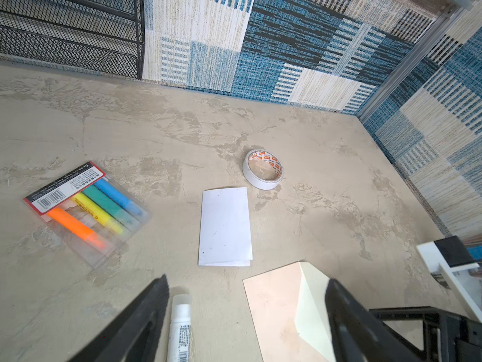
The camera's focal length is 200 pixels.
Which fits the blank to make this true, closer to or farther from: 'the white glue stick at [179, 335] is ___ the camera than the tape roll at [261, 184]'?

closer to

At a constant speed, which of the tape roll at [261, 184] or the white glue stick at [179, 335] would the camera reach later if heading straight for it?

the tape roll

Which side of the white glue stick at [179, 335], right or left in the camera view, faces away from the tape roll at [261, 184]?

left

To grab the white glue stick at [179, 335], should the gripper head left or right in the camera's view?

left

